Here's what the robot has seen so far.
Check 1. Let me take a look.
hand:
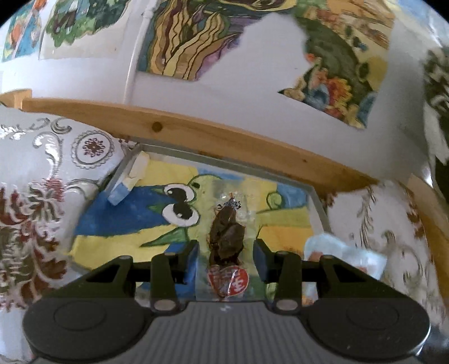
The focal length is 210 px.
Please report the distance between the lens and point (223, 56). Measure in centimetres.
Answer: ~33.6 cm
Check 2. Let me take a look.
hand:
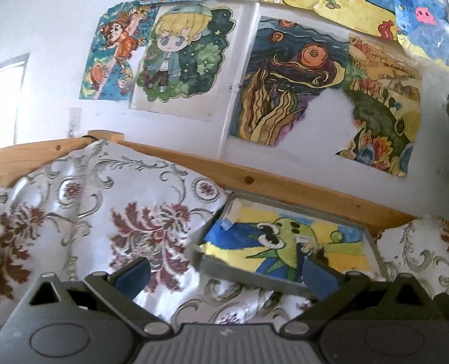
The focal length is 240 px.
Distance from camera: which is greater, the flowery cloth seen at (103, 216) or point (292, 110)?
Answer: point (292, 110)
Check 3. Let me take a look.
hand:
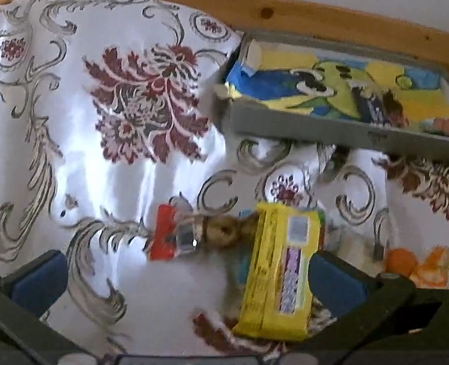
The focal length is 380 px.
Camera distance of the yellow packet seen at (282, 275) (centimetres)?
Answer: ~27.2 cm
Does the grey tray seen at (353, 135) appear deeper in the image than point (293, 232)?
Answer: yep
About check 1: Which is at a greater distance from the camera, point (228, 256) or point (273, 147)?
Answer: point (273, 147)
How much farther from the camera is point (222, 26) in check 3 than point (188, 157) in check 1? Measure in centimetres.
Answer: 16.2 cm
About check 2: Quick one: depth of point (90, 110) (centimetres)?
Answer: ~69.0 cm
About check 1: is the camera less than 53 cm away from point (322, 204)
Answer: yep
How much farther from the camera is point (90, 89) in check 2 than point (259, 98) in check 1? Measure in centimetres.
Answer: 29.6 cm
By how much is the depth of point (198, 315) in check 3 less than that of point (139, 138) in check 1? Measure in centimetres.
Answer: 9.4 cm
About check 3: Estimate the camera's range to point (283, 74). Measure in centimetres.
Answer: ~53.7 cm
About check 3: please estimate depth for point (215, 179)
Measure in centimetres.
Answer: ~39.6 cm
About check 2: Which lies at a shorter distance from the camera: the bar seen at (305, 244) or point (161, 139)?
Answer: the bar seen at (305, 244)
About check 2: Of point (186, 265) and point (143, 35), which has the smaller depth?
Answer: point (186, 265)
